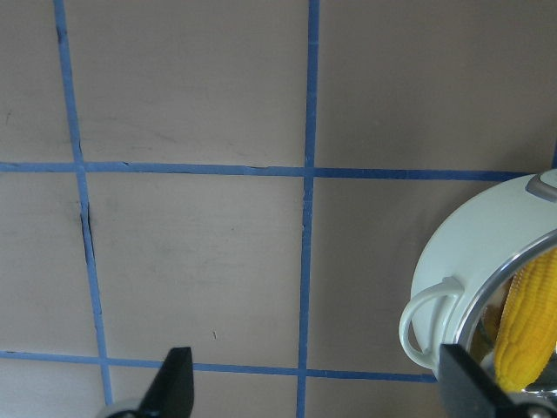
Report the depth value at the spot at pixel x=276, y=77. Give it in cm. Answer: 38.3
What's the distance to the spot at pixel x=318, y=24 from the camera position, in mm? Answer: 367
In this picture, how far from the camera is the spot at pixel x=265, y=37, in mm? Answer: 374
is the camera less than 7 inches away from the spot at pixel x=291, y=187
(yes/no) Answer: no
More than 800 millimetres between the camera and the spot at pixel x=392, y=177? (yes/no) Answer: no
